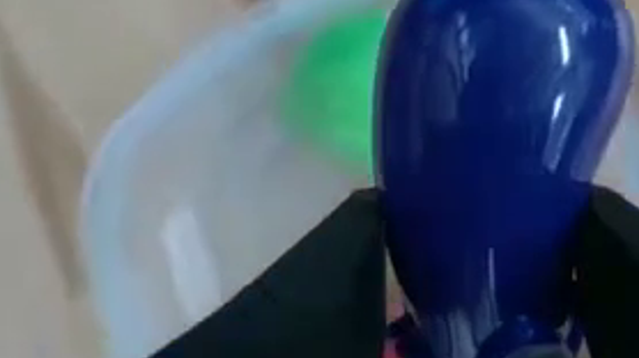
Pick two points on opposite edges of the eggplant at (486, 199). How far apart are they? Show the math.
True size ≈ 2.6 cm
Edges: (376, 180), (579, 215)
Size in the image = √((579 - 376)² + (215 - 180)²) = 206 px
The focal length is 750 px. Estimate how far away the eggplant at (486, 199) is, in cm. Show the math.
Distance from the camera = focal length · true size / size in the image = 750 · 2.6 / 206 = 9.5 cm
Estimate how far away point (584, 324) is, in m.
0.097
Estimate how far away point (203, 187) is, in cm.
27.4
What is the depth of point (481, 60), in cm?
8.7
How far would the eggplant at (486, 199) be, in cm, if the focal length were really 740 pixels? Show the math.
Distance from the camera = focal length · true size / size in the image = 740 · 2.6 / 206 = 9.3 cm
